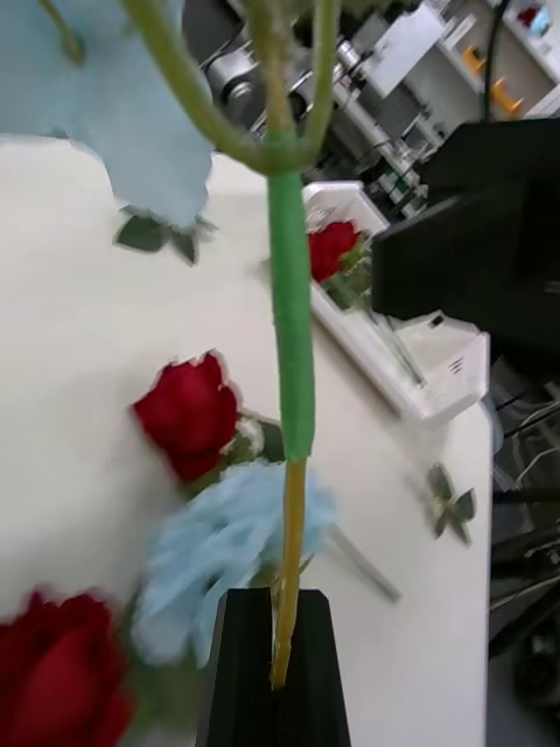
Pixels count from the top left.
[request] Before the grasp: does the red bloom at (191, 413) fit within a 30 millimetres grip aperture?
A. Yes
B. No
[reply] B
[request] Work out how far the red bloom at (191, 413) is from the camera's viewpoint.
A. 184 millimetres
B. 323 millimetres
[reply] B
